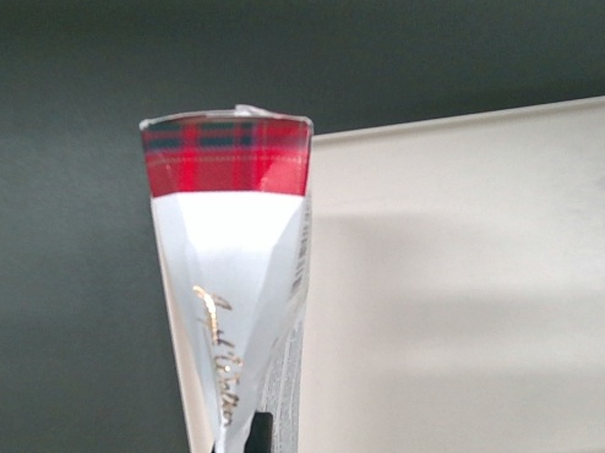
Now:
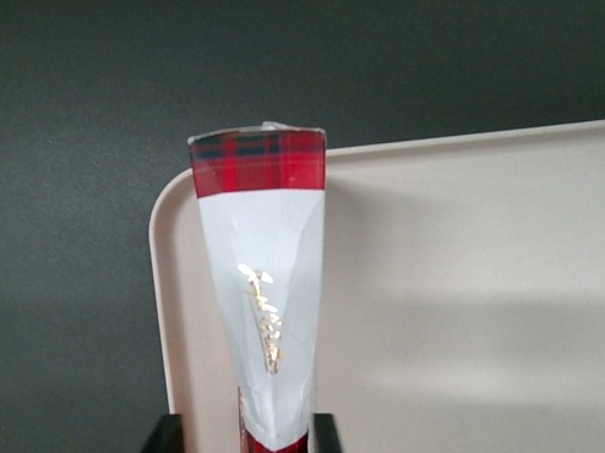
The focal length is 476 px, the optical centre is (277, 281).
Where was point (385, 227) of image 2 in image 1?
[312, 193]
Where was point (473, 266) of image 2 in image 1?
[373, 218]
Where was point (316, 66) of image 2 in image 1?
[260, 82]
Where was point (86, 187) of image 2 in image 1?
[99, 173]
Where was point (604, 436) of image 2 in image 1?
[465, 331]
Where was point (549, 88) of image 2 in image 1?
[419, 95]
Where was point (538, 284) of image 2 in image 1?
[417, 229]
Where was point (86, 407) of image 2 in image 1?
[106, 331]
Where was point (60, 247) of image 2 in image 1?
[82, 217]
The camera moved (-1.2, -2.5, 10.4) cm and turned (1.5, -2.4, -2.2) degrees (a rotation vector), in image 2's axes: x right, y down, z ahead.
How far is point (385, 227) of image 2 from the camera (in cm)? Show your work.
Same point in image 1: (312, 193)
Lens distortion: small
With the camera's turn undone = (312, 193) rotated by (-1.5, 2.4, 2.2) degrees = (335, 207)
Parallax in x = 335 − 385 = -50 px
Pixels from centre = 335 − 277 = 58 px
Depth = (focal length × move right − pixels from centre × move ahead) / parallax = (476 × (-1.2) − 58 × 10.4) / (-50) = (-571.2 − 603.2) / (-50) = -1174.4 / (-50) = 23.5 cm
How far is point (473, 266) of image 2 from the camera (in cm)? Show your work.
Same point in image 1: (373, 218)
Lens distortion: small
With the camera's turn undone = (373, 218) rotated by (-1.5, 2.4, 2.2) degrees = (396, 234)
Parallax in x = 396 − 473 = -77 px
Pixels from centre = 396 − 277 = 119 px
Depth = (focal length × move right − pixels from centre × move ahead) / parallax = (476 × (-1.2) − 119 × 10.4) / (-77) = (-571.2 − 1237.6) / (-77) = -1808.8 / (-77) = 23.5 cm
